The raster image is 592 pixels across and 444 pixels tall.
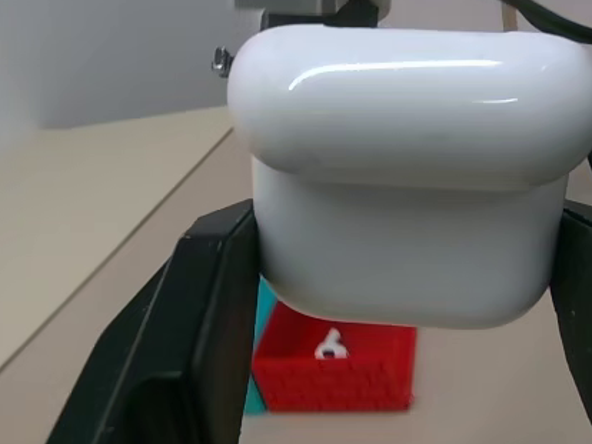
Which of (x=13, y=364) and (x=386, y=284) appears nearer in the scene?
(x=386, y=284)

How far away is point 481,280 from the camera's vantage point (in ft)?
0.29

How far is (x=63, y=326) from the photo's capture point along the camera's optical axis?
15.93 inches

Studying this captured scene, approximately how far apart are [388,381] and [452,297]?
164 millimetres

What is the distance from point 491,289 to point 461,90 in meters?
0.03

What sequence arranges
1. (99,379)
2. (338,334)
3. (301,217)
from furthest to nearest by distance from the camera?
(338,334), (301,217), (99,379)

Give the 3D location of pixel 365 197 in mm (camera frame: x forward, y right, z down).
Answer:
(85, 11, -4)

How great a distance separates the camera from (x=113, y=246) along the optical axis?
49.4 centimetres

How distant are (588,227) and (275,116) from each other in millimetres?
49

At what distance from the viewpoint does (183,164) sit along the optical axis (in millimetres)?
622

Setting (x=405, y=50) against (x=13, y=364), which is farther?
(x=13, y=364)

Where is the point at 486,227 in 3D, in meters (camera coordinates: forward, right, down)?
(0.083, 0.029, 0.001)

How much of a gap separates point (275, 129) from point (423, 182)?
0.070ft

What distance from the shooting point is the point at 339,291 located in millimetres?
93

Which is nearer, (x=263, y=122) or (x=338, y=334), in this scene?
(x=263, y=122)

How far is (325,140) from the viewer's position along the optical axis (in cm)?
7.4

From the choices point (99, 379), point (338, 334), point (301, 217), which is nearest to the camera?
point (99, 379)

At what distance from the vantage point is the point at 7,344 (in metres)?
0.40

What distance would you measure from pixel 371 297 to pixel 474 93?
0.127ft

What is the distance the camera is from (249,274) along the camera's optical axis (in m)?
0.09

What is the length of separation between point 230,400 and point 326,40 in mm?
50

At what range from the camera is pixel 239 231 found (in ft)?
0.29

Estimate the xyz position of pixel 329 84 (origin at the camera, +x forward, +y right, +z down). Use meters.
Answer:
(0.072, 0.004, -0.018)
